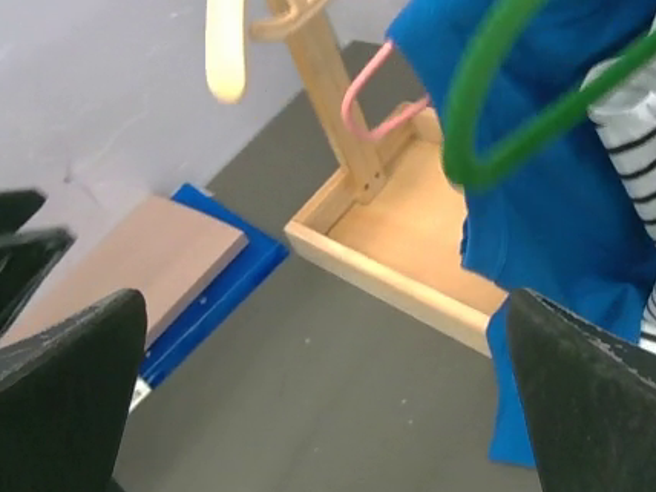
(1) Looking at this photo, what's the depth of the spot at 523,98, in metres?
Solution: around 0.304 m
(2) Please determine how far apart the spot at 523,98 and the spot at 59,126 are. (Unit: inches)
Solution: around 26.0 in
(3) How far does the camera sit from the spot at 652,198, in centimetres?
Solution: around 31.9 cm
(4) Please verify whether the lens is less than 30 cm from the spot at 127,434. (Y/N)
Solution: N
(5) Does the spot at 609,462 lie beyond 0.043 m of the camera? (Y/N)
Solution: Y
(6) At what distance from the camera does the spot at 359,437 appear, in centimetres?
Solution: around 56.4 cm
